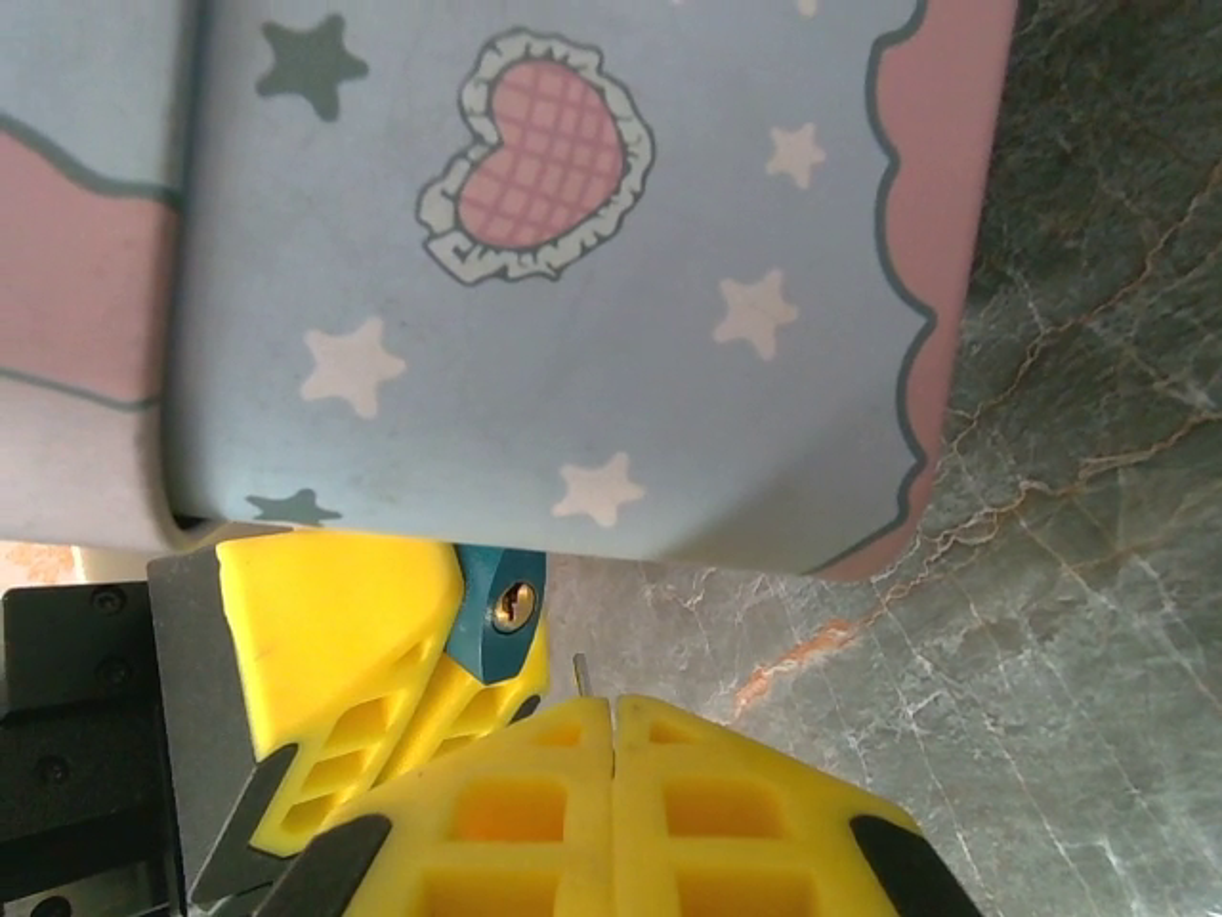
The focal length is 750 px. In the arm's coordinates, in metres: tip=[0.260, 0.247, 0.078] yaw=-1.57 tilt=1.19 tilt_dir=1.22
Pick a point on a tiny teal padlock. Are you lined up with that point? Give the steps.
Tiny teal padlock: at (501, 612)
Spot straight below the gripper: (989, 652)
Error right in the image ≈ -0.025 m
Error up in the image ≈ 0.009 m
Image right, in the arm's axes = (cos(yaw), sin(yaw)) = (cos(-1.57), sin(-1.57)) = (0.001, -1.000)
Image up, in the arm's axes = (-sin(yaw), cos(yaw)) = (1.000, 0.001)
Move = error right × image right + error up × image up = -0.025 × (0.001, -1.000) + 0.009 × (1.000, 0.001) = (0.009, 0.025) m
Goal = tip + move = (0.260, 0.247) + (0.009, 0.025) = (0.269, 0.272) m
Length of the move = √(0.009² + 0.025²) = 0.027 m
Lined up (within 0.02 m)? 0.027 ≥ 0.02, so no
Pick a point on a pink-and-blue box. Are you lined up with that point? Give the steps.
Pink-and-blue box: at (575, 251)
Spot straight below the gripper: (989, 652)
Error right in the image ≈ 0.027 m (measured parallel to the ground, though from here the point appears left of the landing spot)
Error up in the image ≈ 0.055 m
Image right, in the arm's axes = (cos(yaw), sin(yaw)) = (cos(-1.57), sin(-1.57)) = (0.001, -1.000)
Image up, in the arm's axes = (-sin(yaw), cos(yaw)) = (1.000, 0.001)
Move = error right × image right + error up × image up = 0.027 × (0.001, -1.000) + 0.055 × (1.000, 0.001) = (0.055, -0.027) m
Goal = tip + move = (0.260, 0.247) + (0.055, -0.027) = (0.315, 0.220) m
Length of the move = √(0.055² + (-0.027)²) = 0.061 m
Lined up (within 0.02 m)? 0.061 ≥ 0.02, so no
